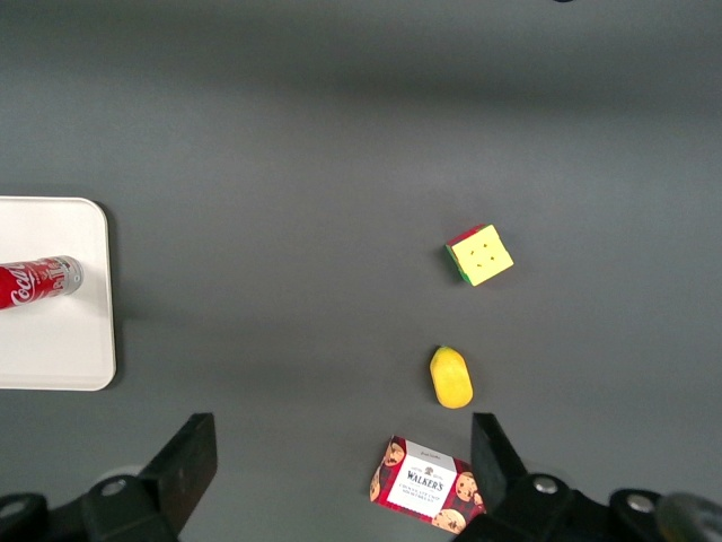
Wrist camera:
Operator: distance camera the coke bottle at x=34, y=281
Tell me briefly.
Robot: The camera is separated from the coke bottle at x=34, y=281 by 48.6cm.
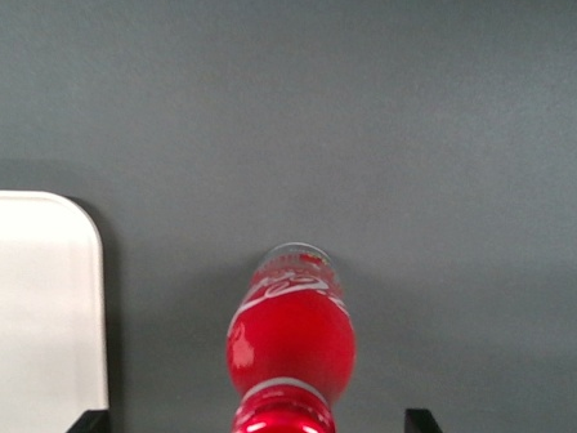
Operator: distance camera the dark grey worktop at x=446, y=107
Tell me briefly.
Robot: The camera is separated from the dark grey worktop at x=446, y=107 by 28.4cm.
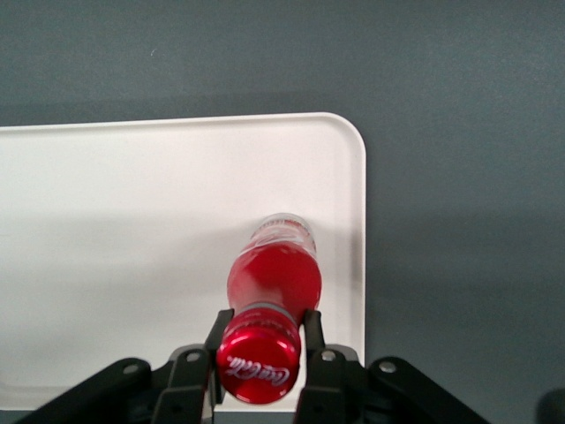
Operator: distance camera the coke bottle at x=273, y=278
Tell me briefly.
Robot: The camera is separated from the coke bottle at x=273, y=278 by 16.3cm.
